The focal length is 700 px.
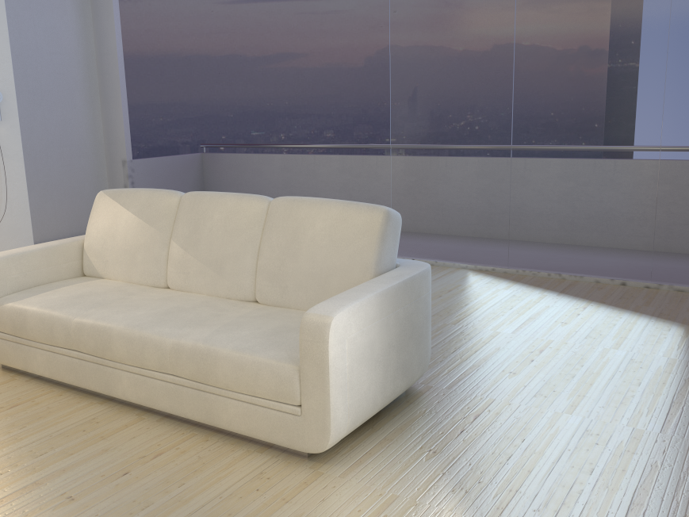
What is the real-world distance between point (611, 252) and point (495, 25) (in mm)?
1802

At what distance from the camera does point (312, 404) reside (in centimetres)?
247

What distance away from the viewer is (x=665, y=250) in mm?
4737

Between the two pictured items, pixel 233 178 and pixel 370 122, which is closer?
pixel 233 178

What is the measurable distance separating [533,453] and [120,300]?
78.8 inches

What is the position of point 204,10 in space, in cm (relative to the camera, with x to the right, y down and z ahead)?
(-204, -362, 1027)

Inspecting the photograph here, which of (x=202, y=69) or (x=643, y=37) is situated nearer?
(x=643, y=37)

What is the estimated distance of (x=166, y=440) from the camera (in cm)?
273

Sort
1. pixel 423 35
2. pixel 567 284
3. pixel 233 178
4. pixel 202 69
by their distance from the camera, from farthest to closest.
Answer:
pixel 202 69 → pixel 233 178 → pixel 423 35 → pixel 567 284

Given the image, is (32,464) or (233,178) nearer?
(32,464)

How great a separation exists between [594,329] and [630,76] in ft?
5.88

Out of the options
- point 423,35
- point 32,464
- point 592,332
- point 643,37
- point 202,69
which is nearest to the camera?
point 32,464

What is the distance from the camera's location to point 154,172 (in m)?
7.61

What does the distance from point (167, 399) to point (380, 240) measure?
1097 millimetres

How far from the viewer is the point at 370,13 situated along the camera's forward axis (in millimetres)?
10612

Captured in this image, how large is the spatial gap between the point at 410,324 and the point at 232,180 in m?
5.50

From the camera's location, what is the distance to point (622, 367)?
11.1 feet

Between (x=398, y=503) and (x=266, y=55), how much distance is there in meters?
9.19

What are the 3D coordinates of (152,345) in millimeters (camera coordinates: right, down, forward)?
(-786, 355, 2861)

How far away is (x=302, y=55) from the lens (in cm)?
1059

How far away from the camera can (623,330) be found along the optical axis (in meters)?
3.94

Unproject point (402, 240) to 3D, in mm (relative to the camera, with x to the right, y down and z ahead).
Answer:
(474, -146, 5776)

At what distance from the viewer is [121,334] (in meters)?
2.95
